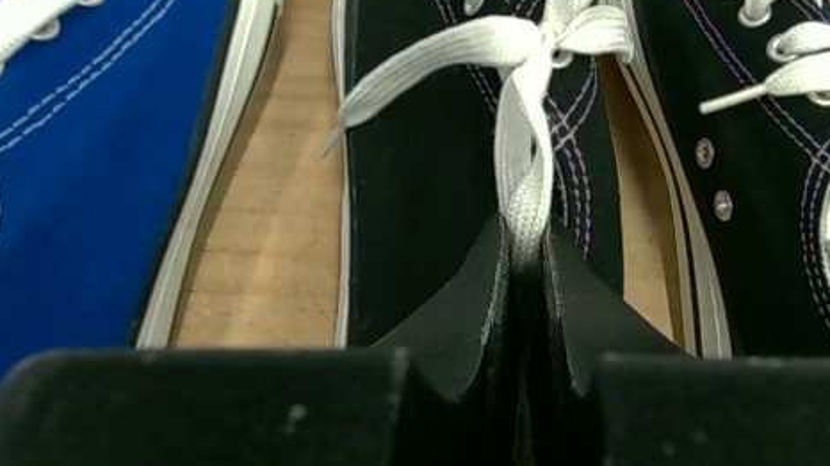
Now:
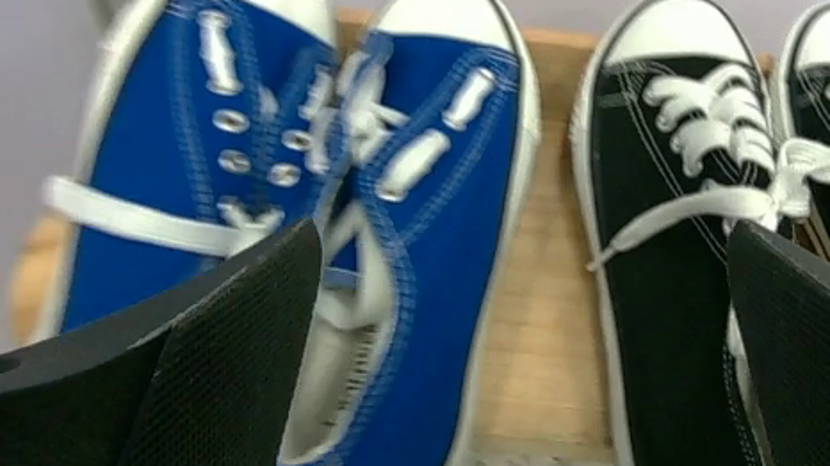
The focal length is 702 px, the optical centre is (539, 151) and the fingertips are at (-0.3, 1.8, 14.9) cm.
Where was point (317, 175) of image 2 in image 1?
out of view
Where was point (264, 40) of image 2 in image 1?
out of view
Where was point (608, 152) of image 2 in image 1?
out of view
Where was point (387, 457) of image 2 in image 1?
out of view
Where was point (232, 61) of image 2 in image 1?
out of view
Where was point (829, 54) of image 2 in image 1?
out of view
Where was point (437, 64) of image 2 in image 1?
out of view
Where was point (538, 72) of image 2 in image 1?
out of view
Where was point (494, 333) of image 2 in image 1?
[210, 268]
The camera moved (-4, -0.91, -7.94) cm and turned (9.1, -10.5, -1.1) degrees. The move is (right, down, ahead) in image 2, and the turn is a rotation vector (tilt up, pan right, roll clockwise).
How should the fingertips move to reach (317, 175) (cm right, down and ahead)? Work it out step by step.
Match in image 1: out of view, so can't triangulate
Depth by eye ≈ 26.0 cm
Right of the camera = (x - centre x) * depth / focal length = (317 - 539) * 26.0 / 702 = -8.2 cm
Down from the camera = (y - centre y) * depth / focal length = (175 - 151) * 26.0 / 702 = 0.9 cm
From the fingertips = (right, down, depth) - fingertips = (-8.2, 0.9, 26.0) - (-0.3, 1.8, 14.9) = (-7.9, -0.9, 11.1) cm
Between the fingers? no
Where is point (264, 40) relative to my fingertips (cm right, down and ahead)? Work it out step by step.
Match in image 1: out of view, so can't triangulate
Depth by eye ≈ 29.5 cm
Right of the camera = (x - centre x) * depth / focal length = (264 - 539) * 29.5 / 702 = -11.6 cm
Down from the camera = (y - centre y) * depth / focal length = (40 - 151) * 29.5 / 702 = -4.7 cm
From the fingertips = (right, down, depth) - fingertips = (-11.6, -4.7, 29.5) - (-0.3, 1.8, 14.9) = (-11.3, -6.5, 14.6) cm
Between the fingers? no
